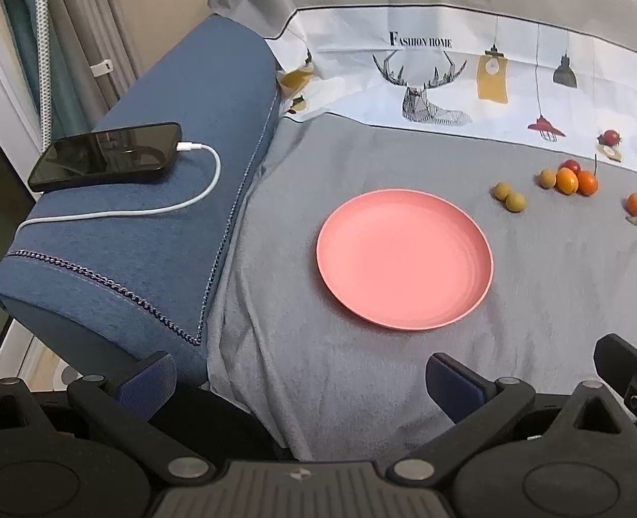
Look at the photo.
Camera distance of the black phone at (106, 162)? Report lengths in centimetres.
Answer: about 31.8 cm
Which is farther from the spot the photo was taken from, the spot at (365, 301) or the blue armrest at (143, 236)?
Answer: the spot at (365, 301)
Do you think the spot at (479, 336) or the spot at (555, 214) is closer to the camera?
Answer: the spot at (479, 336)
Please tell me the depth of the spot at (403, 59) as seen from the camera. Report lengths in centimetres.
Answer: about 66.2 cm
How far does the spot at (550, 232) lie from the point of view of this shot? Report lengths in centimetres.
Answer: about 45.4 cm
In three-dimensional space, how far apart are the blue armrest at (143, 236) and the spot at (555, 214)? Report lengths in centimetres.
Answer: about 51.9 cm
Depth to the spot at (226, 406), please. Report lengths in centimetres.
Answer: about 33.5 cm
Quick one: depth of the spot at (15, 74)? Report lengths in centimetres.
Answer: about 68.2 cm
